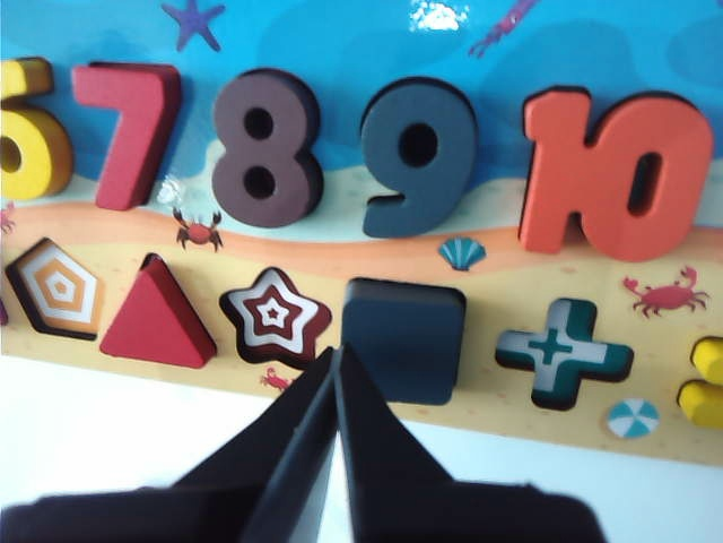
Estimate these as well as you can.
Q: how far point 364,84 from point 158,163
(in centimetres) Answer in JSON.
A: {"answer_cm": 5.9}
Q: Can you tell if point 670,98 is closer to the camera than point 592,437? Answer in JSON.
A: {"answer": true}
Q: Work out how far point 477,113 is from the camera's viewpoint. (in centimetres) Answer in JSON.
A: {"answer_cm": 11.9}
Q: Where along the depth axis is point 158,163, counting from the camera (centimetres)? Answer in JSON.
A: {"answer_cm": 13.7}
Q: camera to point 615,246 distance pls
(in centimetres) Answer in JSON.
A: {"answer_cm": 11.8}
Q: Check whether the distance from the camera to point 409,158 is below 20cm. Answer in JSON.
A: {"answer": true}
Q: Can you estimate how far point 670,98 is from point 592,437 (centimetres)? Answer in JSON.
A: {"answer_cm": 9.1}
